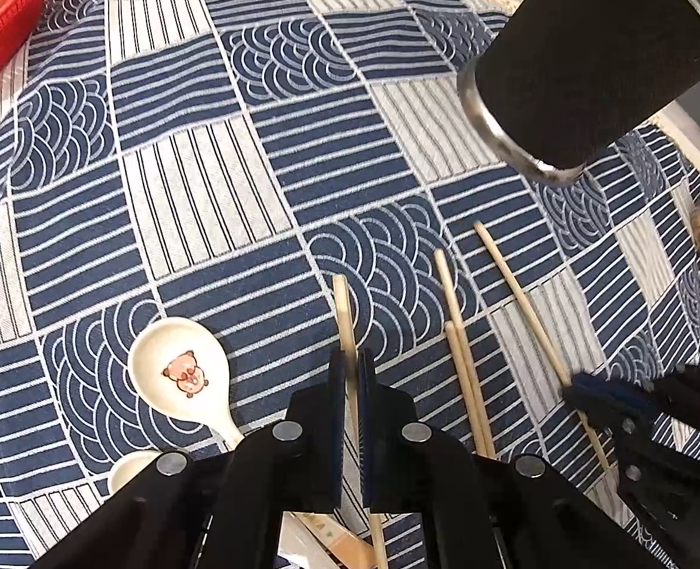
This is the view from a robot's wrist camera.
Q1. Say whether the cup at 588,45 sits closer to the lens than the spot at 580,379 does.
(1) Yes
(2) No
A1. 1

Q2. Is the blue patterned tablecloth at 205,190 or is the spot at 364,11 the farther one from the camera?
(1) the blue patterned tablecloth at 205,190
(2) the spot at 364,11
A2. 2

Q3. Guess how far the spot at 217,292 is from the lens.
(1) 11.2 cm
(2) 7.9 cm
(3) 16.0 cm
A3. 3

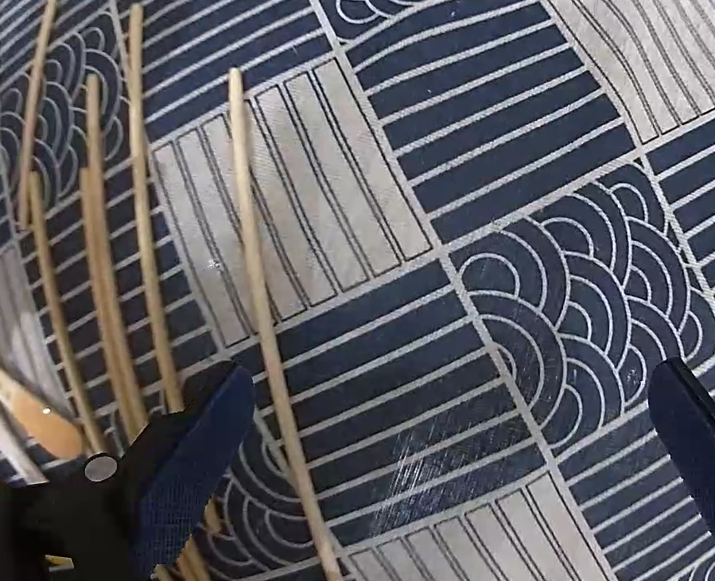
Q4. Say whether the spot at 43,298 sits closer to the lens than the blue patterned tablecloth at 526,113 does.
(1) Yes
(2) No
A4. 2

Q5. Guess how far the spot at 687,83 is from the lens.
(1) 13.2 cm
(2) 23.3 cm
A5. 1

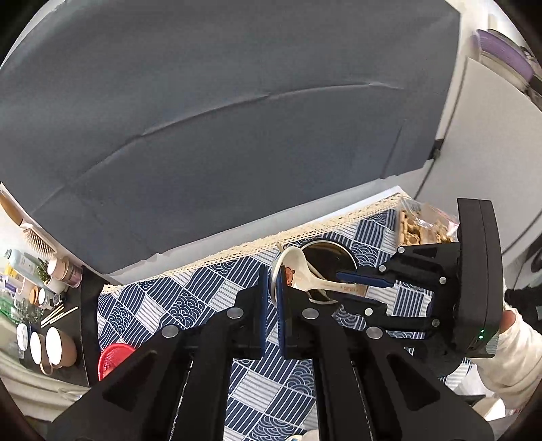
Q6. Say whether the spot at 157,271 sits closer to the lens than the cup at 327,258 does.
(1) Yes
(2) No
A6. 2

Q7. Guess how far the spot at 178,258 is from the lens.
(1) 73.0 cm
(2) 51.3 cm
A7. 2

